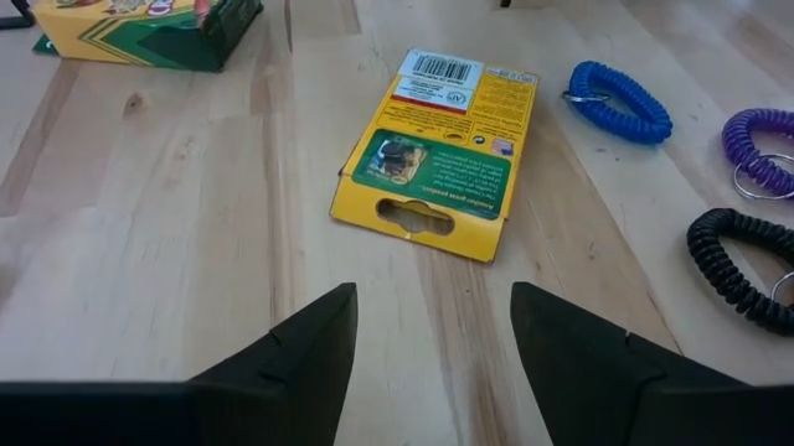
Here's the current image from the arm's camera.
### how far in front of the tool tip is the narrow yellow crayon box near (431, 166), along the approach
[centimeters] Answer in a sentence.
The along-axis distance from the fingertips to the narrow yellow crayon box near (431, 166) works out to 7.3 centimeters.

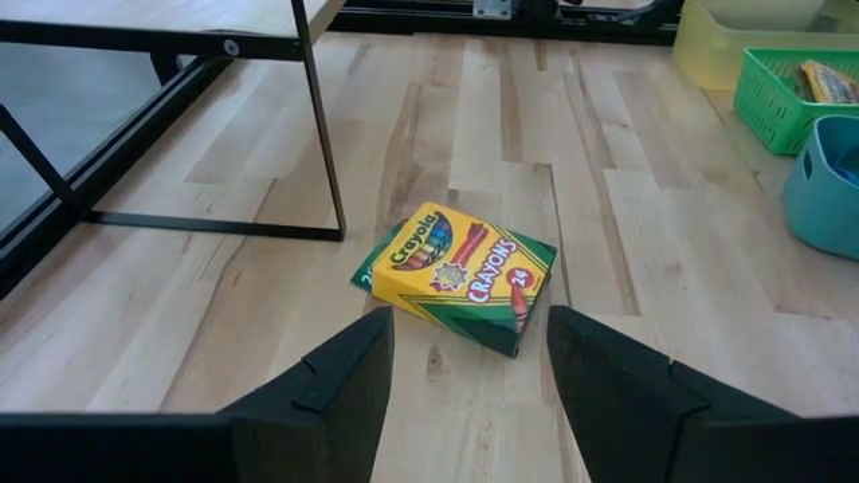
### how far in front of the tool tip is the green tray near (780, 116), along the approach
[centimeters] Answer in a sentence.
The along-axis distance from the fingertips to the green tray near (780, 116) works out to 30.0 centimeters.

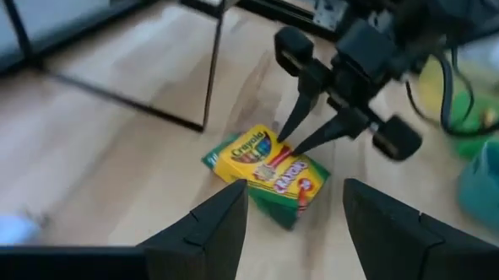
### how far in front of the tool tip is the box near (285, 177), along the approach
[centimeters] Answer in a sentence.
The along-axis distance from the fingertips to the box near (285, 177) works out to 14.2 centimeters.

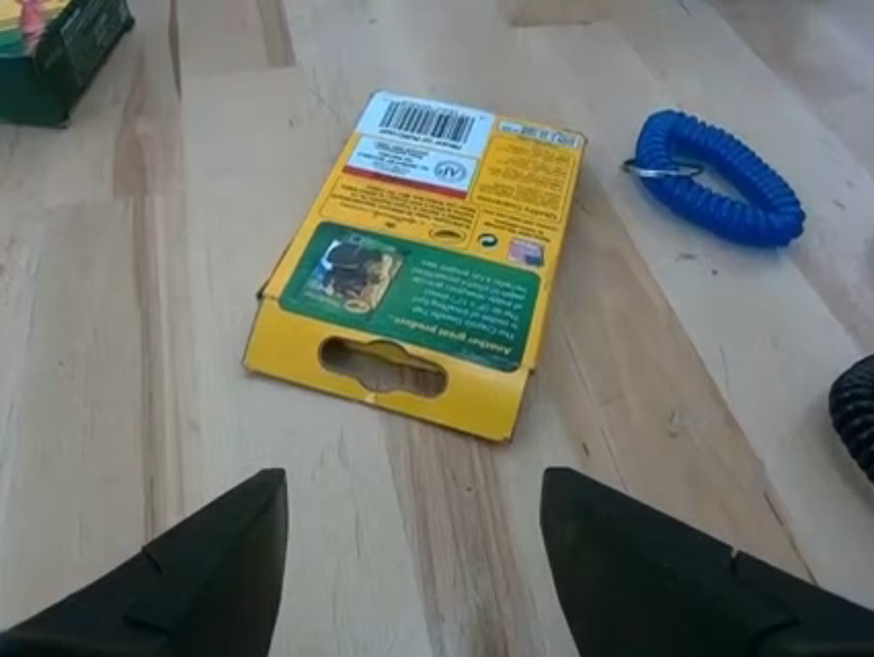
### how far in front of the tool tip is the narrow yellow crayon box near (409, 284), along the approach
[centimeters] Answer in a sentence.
The along-axis distance from the fingertips to the narrow yellow crayon box near (409, 284) works out to 7.4 centimeters.

